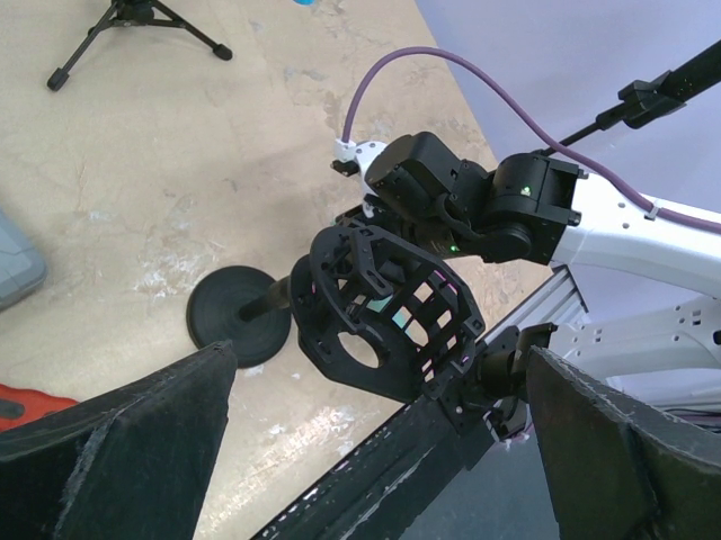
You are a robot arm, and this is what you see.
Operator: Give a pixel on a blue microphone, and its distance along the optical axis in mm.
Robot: This image doesn't seem to have a blue microphone in it.
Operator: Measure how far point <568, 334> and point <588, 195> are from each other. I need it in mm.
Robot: That's roughly 256 millimetres.
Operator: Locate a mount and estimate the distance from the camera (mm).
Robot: <384, 309>, 249 millimetres
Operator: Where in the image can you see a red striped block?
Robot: This photo doesn't show any red striped block.
